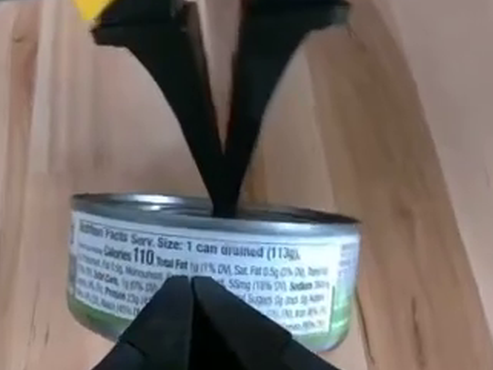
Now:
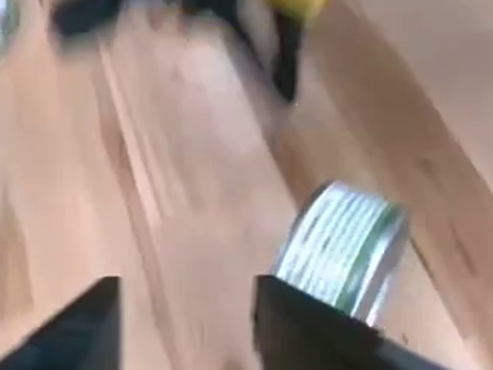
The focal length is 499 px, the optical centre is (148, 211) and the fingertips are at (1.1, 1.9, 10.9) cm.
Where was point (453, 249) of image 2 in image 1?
[407, 332]
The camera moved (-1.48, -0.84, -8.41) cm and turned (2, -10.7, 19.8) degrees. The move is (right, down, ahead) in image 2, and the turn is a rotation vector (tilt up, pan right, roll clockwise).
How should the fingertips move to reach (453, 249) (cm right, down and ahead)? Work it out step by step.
Same point in image 1: (407, 332)
Lens distortion: small
With the camera's turn undone = (407, 332) rotated by (-2, 10.7, -19.8) degrees = (575, 242)
Disparity in x = 575 − 453 = 122 px
Pixels from centre = 575 − 148 = 427 px
Depth = (focal length × move right − pixels from centre × move ahead) / disparity = (499 × (-1.48) − 427 × (-8.41)) / 122 = (-738.52 − (-3591.07)) / 122 = 2852.55 / 122 = 23.4 cm
Right of the camera ≈ 14.5 cm
Down from the camera ≈ 1.8 cm
Offset = (right, down, depth) − fingertips = (14.5, 1.8, 23.4) − (1.1, 1.9, 10.9) = (13.4, -0.1, 12.5) cm
Is that point where the fingertips would close? no
